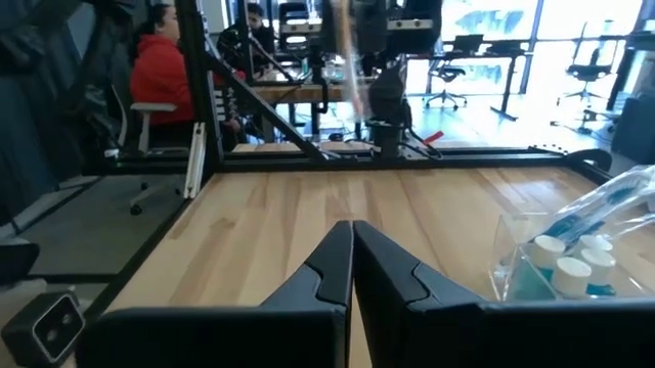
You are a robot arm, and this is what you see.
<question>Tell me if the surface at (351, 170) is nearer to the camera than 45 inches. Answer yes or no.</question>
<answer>yes</answer>
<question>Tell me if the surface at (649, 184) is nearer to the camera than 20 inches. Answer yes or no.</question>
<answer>yes</answer>
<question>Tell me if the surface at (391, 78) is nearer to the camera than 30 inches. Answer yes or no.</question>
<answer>yes</answer>
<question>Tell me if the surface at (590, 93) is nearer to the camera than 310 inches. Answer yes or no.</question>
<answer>yes</answer>
